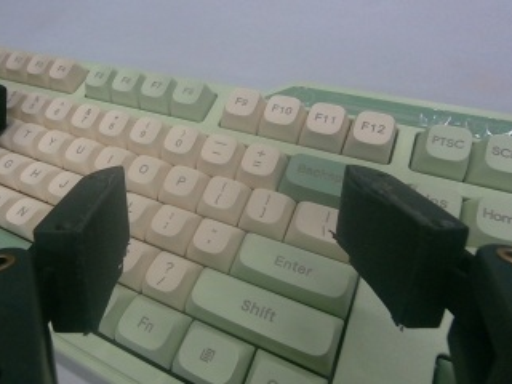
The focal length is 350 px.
If a person carried the keyboard near x=151, y=96 to the Enter key, would they be moving it farther from the camera or closer to the camera?
A) closer
B) farther
Answer: A
If the keyboard near x=151, y=96 stays put, which way does the Enter key go to reach it, right or left?
A) left
B) right
Answer: A
When the Enter key is moved to the keyboard near x=151, y=96, is the motion up or down in the image?
A) up
B) down
Answer: A
Does the width of the Enter key exceed 3 cm?
A) No
B) Yes
Answer: A
